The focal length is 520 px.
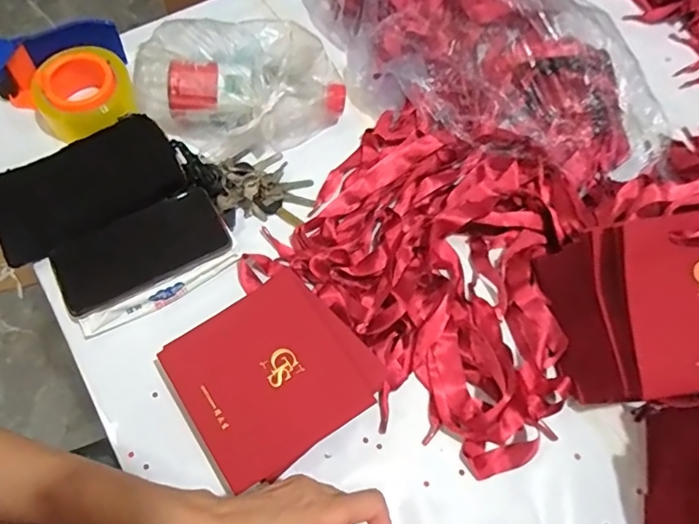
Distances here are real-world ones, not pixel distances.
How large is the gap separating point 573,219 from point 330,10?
15.50 inches

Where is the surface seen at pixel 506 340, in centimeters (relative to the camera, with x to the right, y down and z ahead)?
(14.6, 7.6, 51.8)

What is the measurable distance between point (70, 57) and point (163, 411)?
405 millimetres

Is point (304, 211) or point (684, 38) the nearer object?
point (304, 211)

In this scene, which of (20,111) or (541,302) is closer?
(541,302)

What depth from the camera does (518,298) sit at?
0.527m

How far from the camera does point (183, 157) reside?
535mm

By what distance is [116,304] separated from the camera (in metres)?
0.473

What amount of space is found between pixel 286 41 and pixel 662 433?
1.686 ft

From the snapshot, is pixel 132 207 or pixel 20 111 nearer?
pixel 132 207

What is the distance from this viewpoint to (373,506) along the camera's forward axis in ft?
1.145

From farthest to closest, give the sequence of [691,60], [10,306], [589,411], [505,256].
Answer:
1. [10,306]
2. [691,60]
3. [505,256]
4. [589,411]

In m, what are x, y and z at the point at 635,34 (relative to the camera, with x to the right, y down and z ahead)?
(0.348, -0.279, 0.727)

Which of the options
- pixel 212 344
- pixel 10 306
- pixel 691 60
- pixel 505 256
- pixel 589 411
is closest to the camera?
pixel 212 344

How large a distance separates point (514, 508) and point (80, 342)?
41.8 cm

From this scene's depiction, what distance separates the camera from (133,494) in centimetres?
32.8

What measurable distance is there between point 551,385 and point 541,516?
112 millimetres

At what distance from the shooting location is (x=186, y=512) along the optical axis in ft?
1.081

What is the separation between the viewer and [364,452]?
458mm

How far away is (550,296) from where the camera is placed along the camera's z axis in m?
0.524

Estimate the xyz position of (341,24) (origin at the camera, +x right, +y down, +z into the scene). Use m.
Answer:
(-0.014, -0.279, 0.647)

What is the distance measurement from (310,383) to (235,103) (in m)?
0.302

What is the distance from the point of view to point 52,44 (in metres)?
0.558
